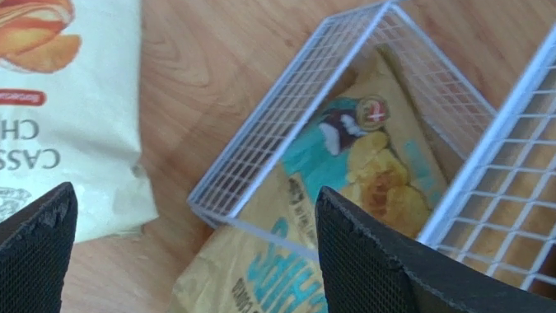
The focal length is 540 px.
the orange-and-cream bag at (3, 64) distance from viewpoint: 27.8 centimeters
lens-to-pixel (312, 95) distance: 38.3 centimeters
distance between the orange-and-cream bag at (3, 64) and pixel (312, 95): 20.5 centimeters
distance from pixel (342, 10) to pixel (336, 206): 36.6 centimeters
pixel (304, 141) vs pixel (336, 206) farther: pixel (304, 141)
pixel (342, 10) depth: 47.2 centimeters
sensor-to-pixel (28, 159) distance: 28.5 centimeters
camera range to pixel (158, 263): 41.0 centimeters
